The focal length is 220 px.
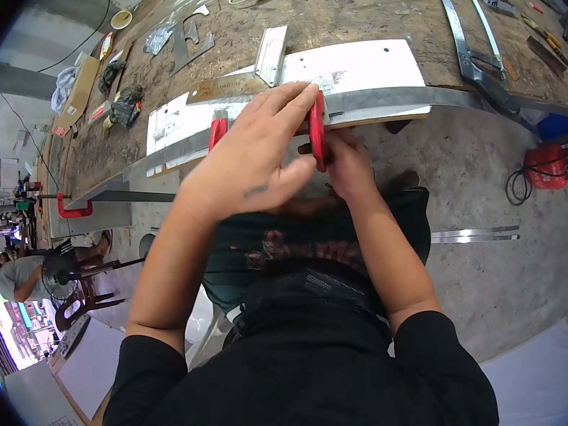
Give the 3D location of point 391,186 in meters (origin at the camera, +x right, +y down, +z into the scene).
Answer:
(0.482, -0.120, 0.923)

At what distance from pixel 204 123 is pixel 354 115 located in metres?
0.20

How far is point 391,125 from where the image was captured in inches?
36.55

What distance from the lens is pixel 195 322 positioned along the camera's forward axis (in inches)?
32.10

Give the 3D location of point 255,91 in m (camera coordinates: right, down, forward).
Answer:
(-0.039, -0.157, 0.257)

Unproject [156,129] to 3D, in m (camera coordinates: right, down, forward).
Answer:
(-0.220, -0.142, 0.319)

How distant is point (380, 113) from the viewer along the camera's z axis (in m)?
0.22

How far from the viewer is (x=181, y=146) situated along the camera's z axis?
0.961ft

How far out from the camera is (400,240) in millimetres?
296

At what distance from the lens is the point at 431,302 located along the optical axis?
269 millimetres

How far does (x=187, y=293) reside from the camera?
0.24 meters

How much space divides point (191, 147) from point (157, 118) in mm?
120

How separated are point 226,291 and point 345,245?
0.28 m

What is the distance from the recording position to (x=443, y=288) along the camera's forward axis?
2.898ft

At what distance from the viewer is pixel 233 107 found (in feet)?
0.91
